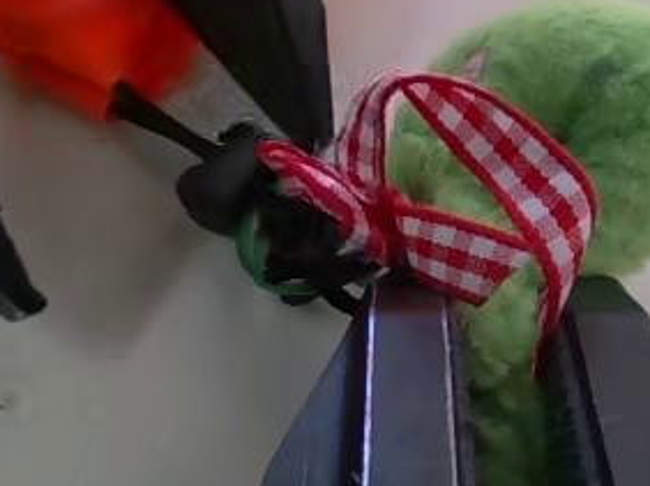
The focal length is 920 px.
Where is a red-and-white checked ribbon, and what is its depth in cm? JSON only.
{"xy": [459, 254], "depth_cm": 8.3}
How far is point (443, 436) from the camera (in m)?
0.066
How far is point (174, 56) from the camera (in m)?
0.136
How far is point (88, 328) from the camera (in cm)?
11.6
